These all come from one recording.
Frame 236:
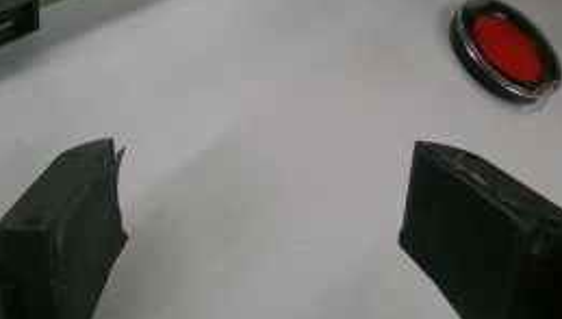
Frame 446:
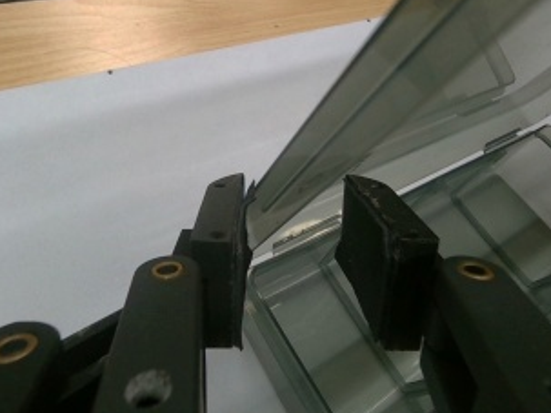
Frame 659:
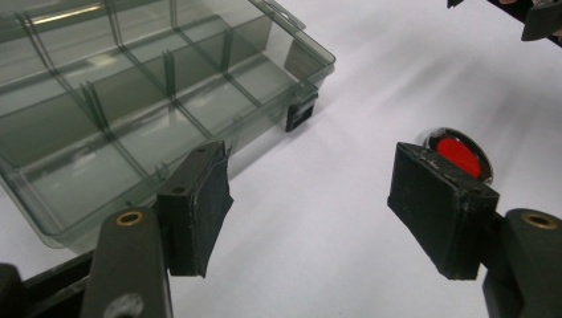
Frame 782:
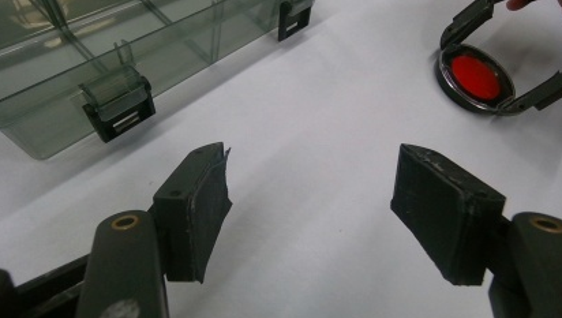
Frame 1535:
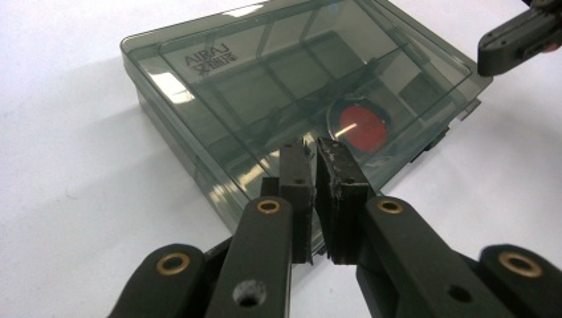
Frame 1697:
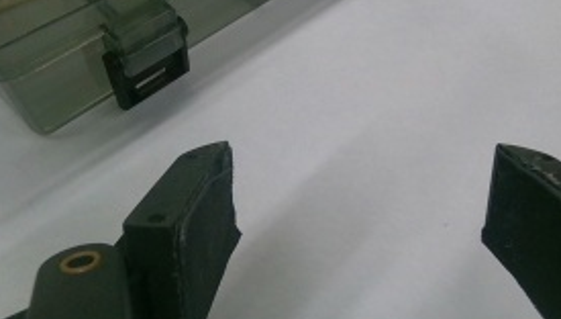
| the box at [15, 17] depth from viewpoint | 16.6 cm |
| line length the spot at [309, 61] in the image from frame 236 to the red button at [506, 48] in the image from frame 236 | 11.4 cm |
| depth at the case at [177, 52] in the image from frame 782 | 13.8 cm |
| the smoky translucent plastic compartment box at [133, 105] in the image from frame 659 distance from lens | 18.3 cm |
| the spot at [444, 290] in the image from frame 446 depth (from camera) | 7.1 cm |
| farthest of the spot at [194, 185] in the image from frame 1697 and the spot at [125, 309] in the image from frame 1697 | the spot at [194, 185] in the image from frame 1697 |
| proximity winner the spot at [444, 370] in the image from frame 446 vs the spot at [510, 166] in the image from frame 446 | the spot at [444, 370] in the image from frame 446 |
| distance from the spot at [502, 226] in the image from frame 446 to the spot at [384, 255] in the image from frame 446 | 18.2 cm |
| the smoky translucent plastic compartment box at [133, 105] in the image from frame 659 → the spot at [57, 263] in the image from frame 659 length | 9.7 cm |
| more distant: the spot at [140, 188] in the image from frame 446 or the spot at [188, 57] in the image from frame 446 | the spot at [188, 57] in the image from frame 446 |
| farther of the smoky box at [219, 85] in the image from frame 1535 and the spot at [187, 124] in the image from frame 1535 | the smoky box at [219, 85] in the image from frame 1535 |
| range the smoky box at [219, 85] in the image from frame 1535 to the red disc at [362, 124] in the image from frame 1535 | 11.0 cm |
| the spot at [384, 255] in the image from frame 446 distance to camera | 8.0 cm |
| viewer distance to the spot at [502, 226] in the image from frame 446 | 22.8 cm |
